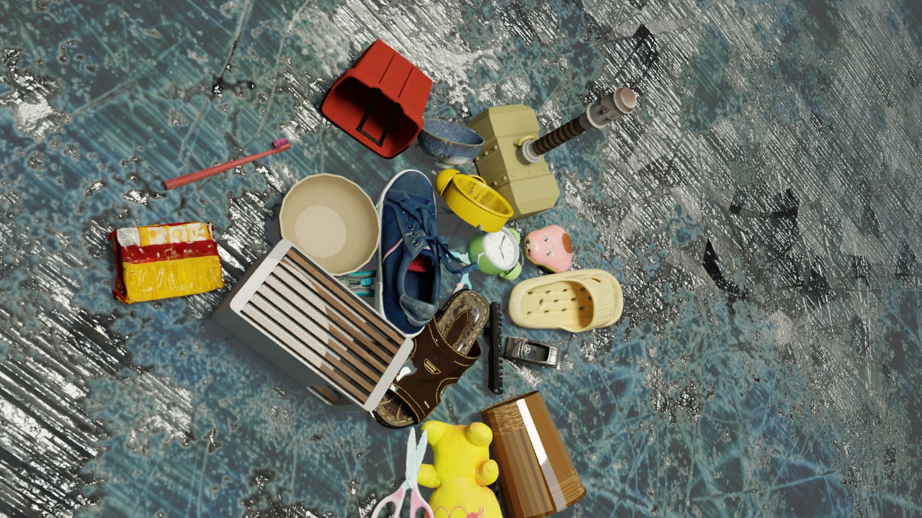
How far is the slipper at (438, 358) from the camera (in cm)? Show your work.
Opposite edges: (486, 300), (380, 423)
True size across the line of sight ~ 24.8 cm
Apparent size = sqrt((486 - 380)**2 + (423 - 300)**2) = 162 px
Focal length ~ 660 px
Depth = focal length * true size / apparent size = 660 * 24.8 / 162 = 101.0 cm
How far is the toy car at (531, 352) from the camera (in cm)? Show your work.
Opposite edges: (504, 346), (558, 357)
True size across the line of sight ~ 9.2 cm
Apparent size = sqrt((558 - 504)**2 + (357 - 346)**2) = 55 px
Depth = focal length * true size / apparent size = 660 * 9.2 / 55 = 110.4 cm
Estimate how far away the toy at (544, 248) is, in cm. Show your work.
Opposite edges: (522, 248), (572, 248)
True size across the line of sight ~ 8.8 cm
Apparent size = 572 - 522 = 50 px
Depth = focal length * true size / apparent size = 660 * 8.8 / 50 = 116.2 cm
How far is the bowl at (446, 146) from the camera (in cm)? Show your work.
Opposite edges: (418, 143), (483, 143)
True size across the line of sight ~ 10.9 cm
Apparent size = 483 - 418 = 65 px
Depth = focal length * true size / apparent size = 660 * 10.9 / 65 = 110.7 cm
